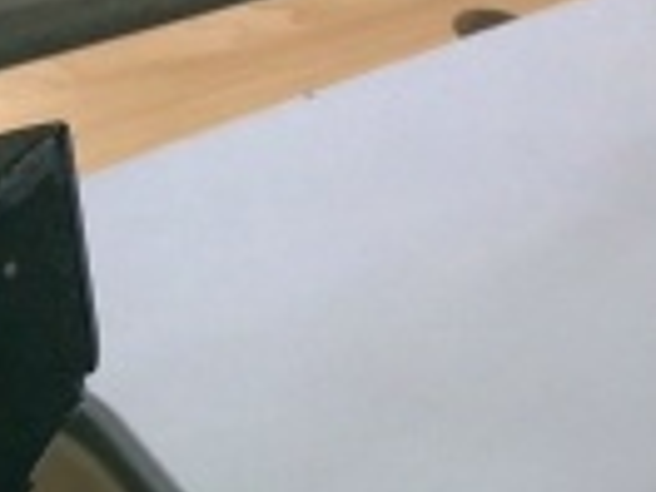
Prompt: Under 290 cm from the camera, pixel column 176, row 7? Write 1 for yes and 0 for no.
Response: 1

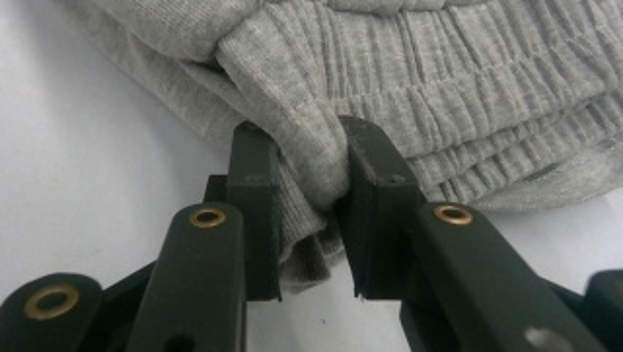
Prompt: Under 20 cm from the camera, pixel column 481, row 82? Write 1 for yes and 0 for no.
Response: 1

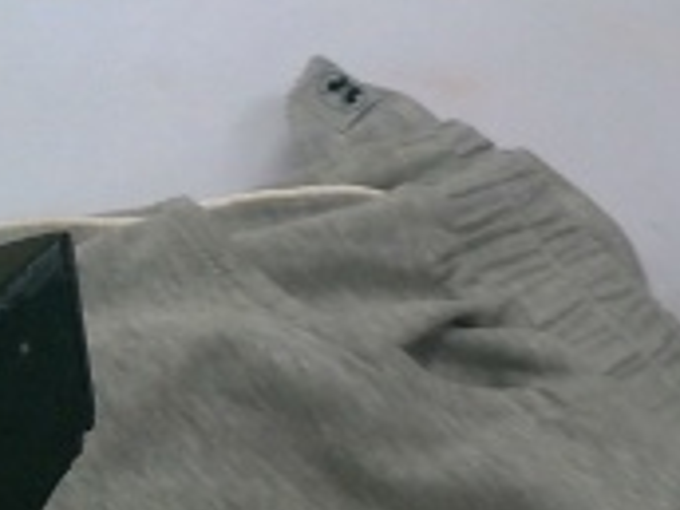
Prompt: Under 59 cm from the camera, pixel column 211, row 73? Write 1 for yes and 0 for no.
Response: 1

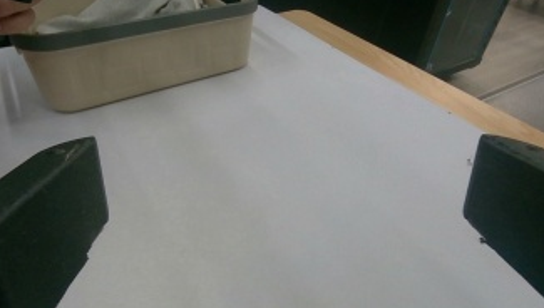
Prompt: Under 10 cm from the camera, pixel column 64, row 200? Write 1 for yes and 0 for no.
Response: 1

